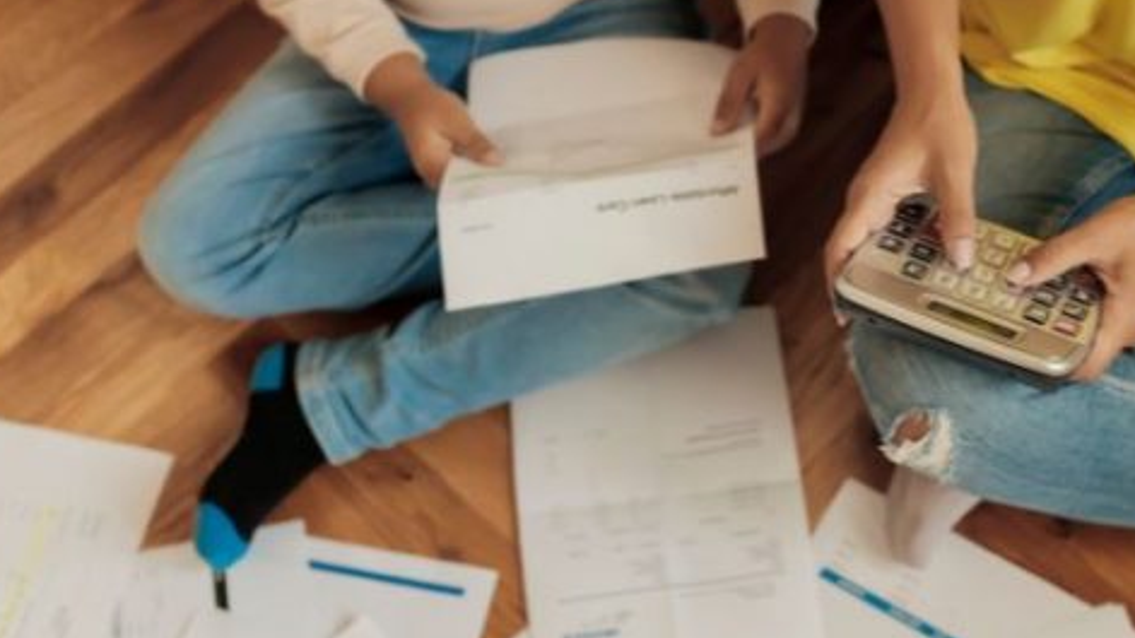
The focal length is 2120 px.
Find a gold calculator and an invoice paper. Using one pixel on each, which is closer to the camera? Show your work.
Gold calculator: pixel (972, 297), depth ≈ 131.4 cm
Invoice paper: pixel (668, 521), depth ≈ 158.3 cm
Compare the depths: 131.4 < 158.3
Answer: gold calculator
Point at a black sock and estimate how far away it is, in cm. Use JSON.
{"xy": [256, 463], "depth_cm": 156.0}
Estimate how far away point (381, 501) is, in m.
1.601
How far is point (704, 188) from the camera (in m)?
1.441
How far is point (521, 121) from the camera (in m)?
1.503
